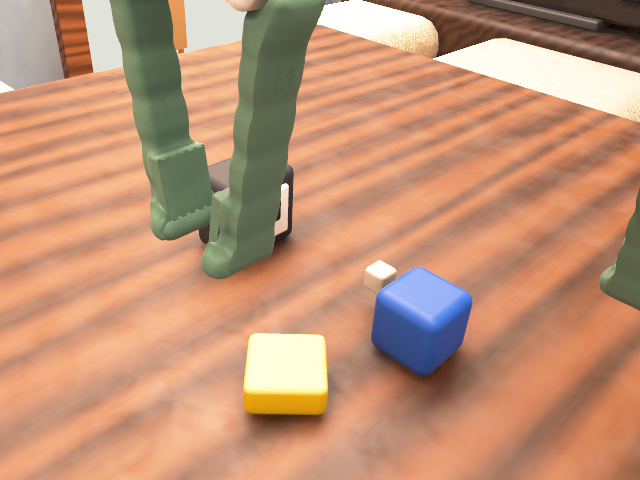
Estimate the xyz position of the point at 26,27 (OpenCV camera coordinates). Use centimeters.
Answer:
(-115.3, -83.5, 235.6)

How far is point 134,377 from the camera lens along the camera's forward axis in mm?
382

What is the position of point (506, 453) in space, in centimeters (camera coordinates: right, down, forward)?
(10.9, 12.4, 34.9)

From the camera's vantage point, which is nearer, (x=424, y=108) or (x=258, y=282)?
(x=258, y=282)

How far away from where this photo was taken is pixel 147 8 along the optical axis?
0.24 m

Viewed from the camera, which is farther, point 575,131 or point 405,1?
point 405,1

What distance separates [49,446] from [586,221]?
488 millimetres

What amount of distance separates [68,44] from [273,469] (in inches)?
91.31

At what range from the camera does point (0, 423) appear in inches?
13.69

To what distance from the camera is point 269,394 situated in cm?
35.0

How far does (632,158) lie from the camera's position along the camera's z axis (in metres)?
0.70

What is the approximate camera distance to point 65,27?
223.8cm

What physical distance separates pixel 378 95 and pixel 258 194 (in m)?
0.63

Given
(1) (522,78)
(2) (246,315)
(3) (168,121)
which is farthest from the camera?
(1) (522,78)

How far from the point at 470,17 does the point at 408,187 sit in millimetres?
1524

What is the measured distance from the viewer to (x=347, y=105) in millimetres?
787

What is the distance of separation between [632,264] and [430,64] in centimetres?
72.9

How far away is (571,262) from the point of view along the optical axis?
514mm

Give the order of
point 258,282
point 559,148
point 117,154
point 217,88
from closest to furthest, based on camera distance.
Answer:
point 258,282 < point 117,154 < point 559,148 < point 217,88

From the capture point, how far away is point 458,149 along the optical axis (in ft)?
2.27

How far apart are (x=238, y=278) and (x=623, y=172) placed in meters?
0.46

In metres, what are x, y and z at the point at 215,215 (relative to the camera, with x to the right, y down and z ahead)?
(-0.042, -0.010, 0.239)
